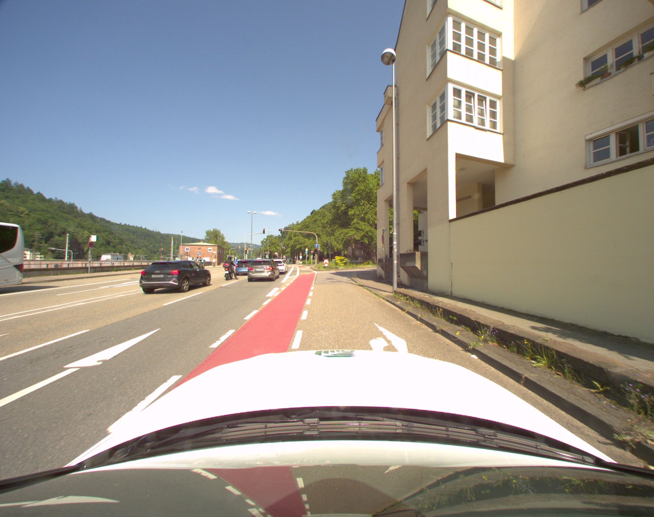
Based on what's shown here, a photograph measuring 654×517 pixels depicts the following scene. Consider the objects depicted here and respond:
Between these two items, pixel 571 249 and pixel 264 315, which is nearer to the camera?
pixel 571 249

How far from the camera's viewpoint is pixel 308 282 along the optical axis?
15.9 metres

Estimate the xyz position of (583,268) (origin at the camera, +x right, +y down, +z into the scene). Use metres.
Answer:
(4.93, 0.23, 4.79)

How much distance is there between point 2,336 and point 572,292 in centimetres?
1167

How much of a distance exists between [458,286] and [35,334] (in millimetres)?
11315

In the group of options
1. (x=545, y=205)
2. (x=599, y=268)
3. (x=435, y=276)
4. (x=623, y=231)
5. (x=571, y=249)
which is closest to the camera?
(x=623, y=231)

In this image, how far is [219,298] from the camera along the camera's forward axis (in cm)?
951

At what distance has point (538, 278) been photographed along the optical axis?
572 cm

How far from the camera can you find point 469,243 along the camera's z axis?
8.07 m

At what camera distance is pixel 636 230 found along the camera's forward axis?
4.05 metres

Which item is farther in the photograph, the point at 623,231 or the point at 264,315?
the point at 264,315

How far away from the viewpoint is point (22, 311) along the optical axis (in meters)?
7.61

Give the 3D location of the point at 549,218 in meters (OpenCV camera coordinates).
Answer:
(4.86, -0.86, 5.45)

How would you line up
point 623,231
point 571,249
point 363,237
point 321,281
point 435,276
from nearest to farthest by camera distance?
point 623,231 → point 571,249 → point 435,276 → point 321,281 → point 363,237

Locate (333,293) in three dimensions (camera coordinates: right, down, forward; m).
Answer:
(0.09, 1.56, 10.72)

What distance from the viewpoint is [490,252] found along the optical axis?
714cm

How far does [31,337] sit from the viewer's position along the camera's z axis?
499cm

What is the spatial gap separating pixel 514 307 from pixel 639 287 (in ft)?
8.13

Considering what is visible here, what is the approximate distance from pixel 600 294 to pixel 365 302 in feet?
17.9

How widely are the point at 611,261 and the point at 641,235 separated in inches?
22.0

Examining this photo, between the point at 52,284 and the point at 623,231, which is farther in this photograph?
the point at 52,284

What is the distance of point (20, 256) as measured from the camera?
41.9 feet

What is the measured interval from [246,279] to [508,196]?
16536 mm
